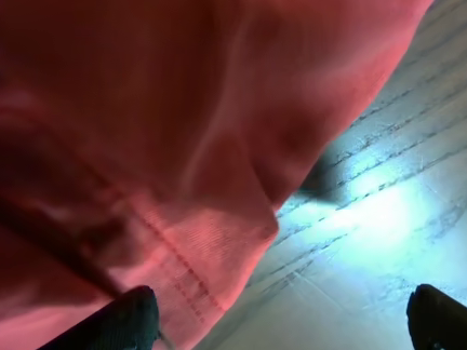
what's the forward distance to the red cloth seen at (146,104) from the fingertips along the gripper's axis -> 16 millimeters.
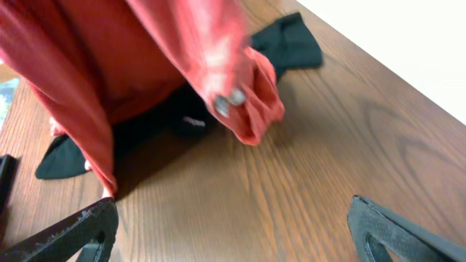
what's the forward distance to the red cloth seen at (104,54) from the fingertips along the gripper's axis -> 270 millimeters.
